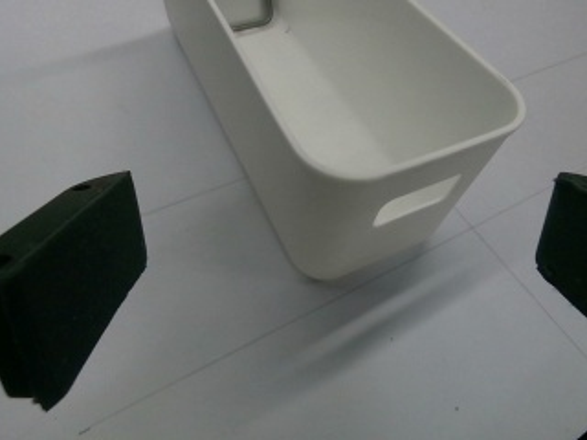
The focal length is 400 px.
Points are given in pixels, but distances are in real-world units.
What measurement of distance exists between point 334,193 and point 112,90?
0.726ft

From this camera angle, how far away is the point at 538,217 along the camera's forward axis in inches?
9.21

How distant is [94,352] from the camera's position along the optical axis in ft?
0.601

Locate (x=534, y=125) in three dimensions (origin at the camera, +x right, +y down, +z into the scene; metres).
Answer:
(0.177, -0.069, 0.280)

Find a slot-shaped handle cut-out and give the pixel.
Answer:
(417,198)

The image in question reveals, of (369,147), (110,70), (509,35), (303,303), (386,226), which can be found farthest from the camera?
(509,35)

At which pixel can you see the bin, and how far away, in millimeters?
[358, 138], 262 millimeters

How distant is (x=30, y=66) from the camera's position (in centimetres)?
29.1

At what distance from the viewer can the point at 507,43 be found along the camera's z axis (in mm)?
337

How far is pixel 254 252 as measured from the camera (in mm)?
215

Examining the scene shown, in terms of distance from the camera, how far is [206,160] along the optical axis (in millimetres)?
250

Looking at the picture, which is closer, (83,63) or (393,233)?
(393,233)

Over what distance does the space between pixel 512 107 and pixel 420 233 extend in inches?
2.87

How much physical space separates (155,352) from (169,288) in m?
0.032

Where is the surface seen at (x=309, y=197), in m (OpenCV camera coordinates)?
(0.006, -0.008, 0.140)

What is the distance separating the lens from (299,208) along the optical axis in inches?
6.05

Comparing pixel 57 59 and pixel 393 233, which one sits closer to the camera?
pixel 393 233

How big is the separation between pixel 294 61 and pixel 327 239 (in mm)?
195

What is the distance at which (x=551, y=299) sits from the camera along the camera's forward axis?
0.204m
